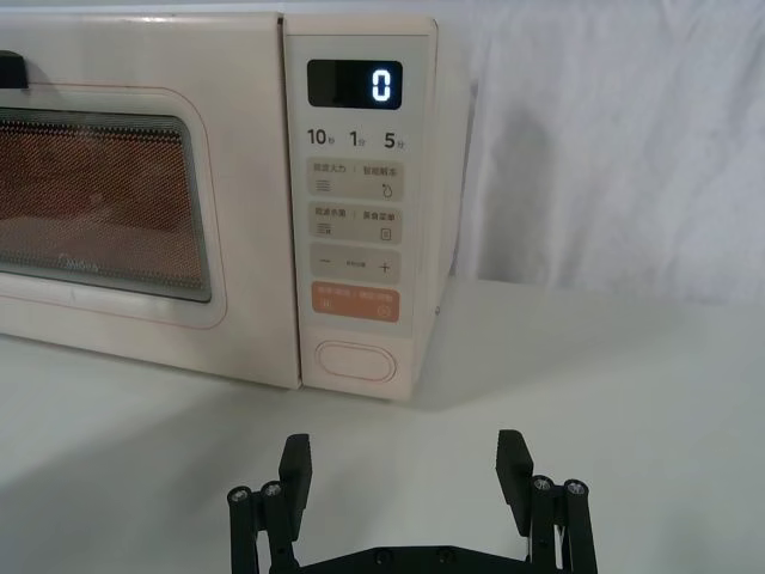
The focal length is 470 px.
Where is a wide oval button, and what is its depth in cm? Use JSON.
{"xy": [356, 360], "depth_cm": 32.4}
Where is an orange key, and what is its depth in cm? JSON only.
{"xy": [356, 301], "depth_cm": 30.5}
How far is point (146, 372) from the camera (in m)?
0.374
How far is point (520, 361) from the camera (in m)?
0.404
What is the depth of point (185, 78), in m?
0.269
